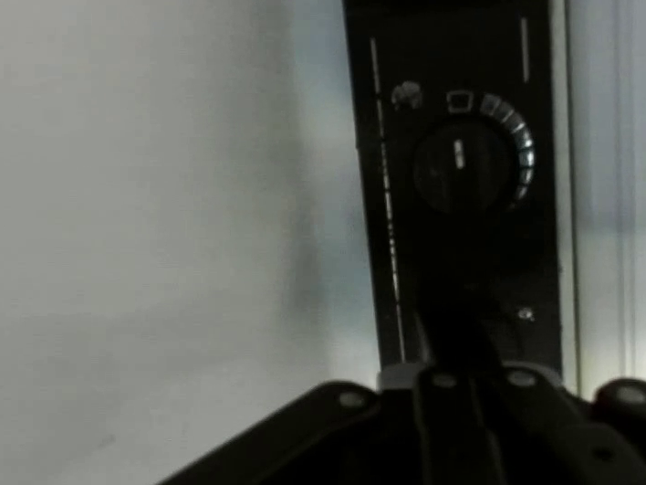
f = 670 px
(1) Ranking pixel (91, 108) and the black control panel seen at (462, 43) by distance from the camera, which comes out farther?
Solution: black control panel seen at (462, 43)
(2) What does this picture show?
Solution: A dim close-up of a black control panel with a round dial and curved markings, next to a pale surface, with a dark gripper reaching in from the bottom.
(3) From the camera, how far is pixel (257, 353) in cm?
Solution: 16.1
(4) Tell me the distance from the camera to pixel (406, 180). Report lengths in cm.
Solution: 17.5
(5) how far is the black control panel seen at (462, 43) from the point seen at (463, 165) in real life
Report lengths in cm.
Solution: 3.0
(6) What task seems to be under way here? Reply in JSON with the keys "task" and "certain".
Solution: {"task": "reaching toward or operating the controls on an appliance panel", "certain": false}
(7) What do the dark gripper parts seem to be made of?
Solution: Probably black plastic or metal
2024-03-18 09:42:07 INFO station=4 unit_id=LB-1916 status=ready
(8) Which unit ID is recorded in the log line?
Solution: The unit ID recorded is LB-1916.
